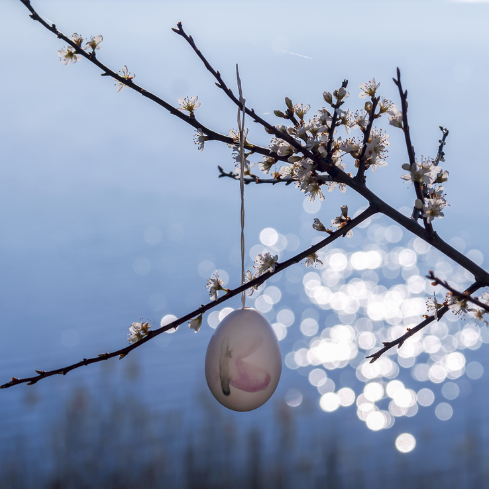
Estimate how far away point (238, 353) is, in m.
0.76
